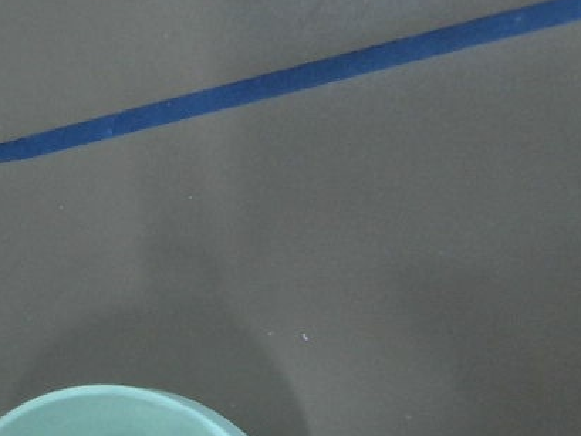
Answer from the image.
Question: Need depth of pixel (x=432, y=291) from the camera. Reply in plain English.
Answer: Pixel (x=432, y=291) is at a depth of 24.7 centimeters.

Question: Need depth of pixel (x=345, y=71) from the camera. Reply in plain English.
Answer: Pixel (x=345, y=71) is at a depth of 26.0 centimeters.

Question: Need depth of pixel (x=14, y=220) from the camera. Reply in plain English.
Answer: Pixel (x=14, y=220) is at a depth of 28.8 centimeters.

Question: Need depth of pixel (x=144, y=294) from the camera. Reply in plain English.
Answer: Pixel (x=144, y=294) is at a depth of 27.2 centimeters.

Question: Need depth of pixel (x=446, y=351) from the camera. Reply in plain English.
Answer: Pixel (x=446, y=351) is at a depth of 24.4 centimeters.

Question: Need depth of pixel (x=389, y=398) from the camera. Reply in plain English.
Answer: Pixel (x=389, y=398) is at a depth of 24.7 centimeters.

